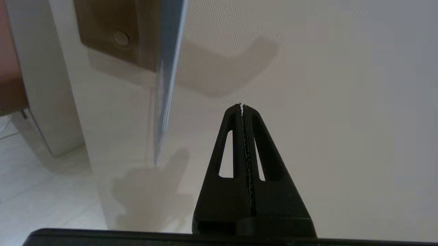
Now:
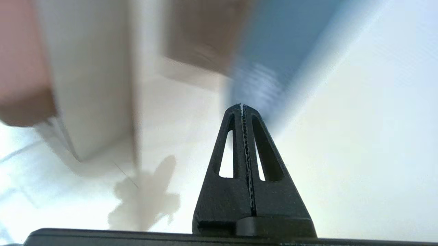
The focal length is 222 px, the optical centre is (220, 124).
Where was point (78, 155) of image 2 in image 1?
[52, 150]
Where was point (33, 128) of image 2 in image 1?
[10, 119]
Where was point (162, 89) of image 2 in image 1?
[86, 83]
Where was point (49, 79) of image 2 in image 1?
[17, 69]
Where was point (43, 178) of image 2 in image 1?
[13, 172]
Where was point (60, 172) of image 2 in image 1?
[31, 166]
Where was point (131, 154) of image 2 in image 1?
hidden
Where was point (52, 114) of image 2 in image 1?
[21, 105]
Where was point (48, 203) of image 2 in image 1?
[14, 198]
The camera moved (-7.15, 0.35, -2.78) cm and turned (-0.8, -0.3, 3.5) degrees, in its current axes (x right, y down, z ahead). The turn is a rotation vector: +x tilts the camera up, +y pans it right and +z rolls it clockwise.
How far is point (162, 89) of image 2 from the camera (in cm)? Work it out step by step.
Match in image 1: (86, 83)
Lens distortion: small
With the camera's turn undone = (86, 83) rotated by (0.8, 0.3, -3.5) degrees = (85, 88)
Parallax in x = 85 - 162 = -77 px
Pixels from centre = 85 - 220 = -135 px
Depth = (focal length * move right - pixels from centre * move ahead) / parallax = (222 * (-7.15) - (-135) * (-2.78)) / (-77) = (-1587.3 - 375.3) / (-77) = -1962.6 / (-77) = 25.5 cm
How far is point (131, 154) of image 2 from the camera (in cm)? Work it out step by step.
Match in image 1: hidden, so can't triangulate
Depth ≈ 99.9 cm
